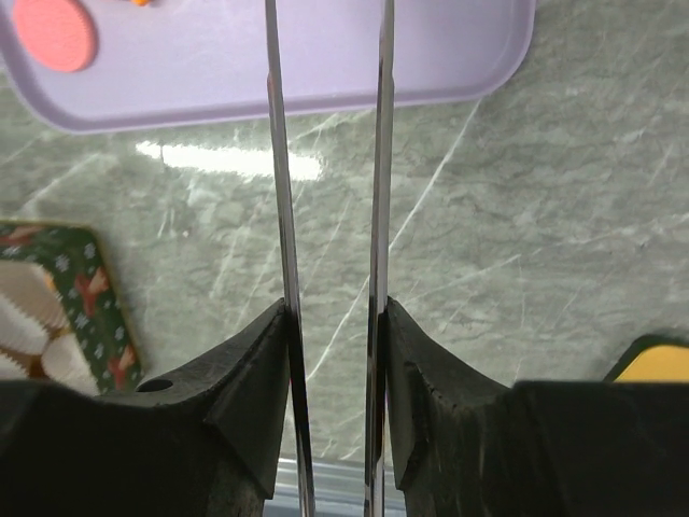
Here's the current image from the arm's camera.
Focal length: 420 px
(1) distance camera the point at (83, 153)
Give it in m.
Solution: The range from the camera to the point at (83, 153) is 0.293 m.
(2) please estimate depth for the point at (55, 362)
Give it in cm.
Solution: The depth of the point at (55, 362) is 36.9 cm.
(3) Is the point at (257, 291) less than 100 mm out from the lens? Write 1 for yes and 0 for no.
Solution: 0
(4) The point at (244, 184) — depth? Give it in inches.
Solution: The depth of the point at (244, 184) is 11.6 in.
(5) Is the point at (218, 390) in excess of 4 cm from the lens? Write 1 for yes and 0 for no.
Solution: 1
